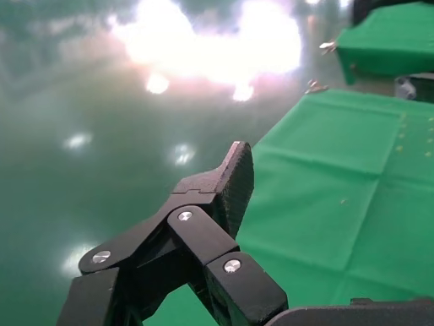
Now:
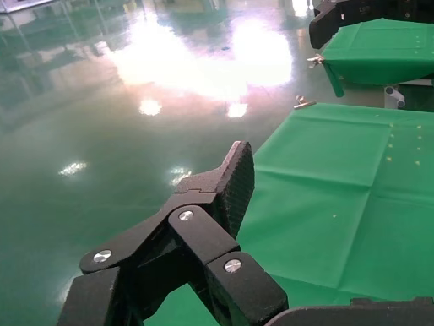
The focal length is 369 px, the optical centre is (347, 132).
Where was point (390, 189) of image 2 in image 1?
[399, 178]
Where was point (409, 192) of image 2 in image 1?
[418, 183]
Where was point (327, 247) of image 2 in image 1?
[334, 231]
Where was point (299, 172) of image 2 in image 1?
[308, 156]
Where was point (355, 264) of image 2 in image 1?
[361, 250]
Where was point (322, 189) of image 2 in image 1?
[331, 174]
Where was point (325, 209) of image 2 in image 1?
[333, 193]
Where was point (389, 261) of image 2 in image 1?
[396, 248]
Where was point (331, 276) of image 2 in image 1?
[338, 259]
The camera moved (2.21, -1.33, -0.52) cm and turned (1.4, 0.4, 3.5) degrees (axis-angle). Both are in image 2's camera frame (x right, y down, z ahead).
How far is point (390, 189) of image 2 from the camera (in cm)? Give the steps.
Same point in image 1: (399, 178)
Lens distortion: small
Corrected for the turn = (399, 178) rotated by (-1.4, -0.4, -3.5) degrees = (400, 184)
Parallax in x = 400 − 390 = 10 px
Pixels from centre = 400 − 347 = 53 px
Depth = (focal length × move right − pixels from centre × move ahead) / parallax = (369 × 2.21 − 53 × (-0.52)) / 10 = (815.49 − (-27.56)) / 10 = 843.05 / 10 = 84.3 cm
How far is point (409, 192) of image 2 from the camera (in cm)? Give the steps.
Same point in image 1: (418, 183)
Lens distortion: small
Corrected for the turn = (418, 183) rotated by (-1.4, -0.4, -3.5) degrees = (419, 188)
Parallax in x = 419 − 409 = 10 px
Pixels from centre = 419 − 347 = 72 px
Depth = (focal length × move right − pixels from centre × move ahead) / parallax = (369 × 2.21 − 72 × (-0.52)) / 10 = (815.49 − (-37.44)) / 10 = 852.93 / 10 = 85.3 cm
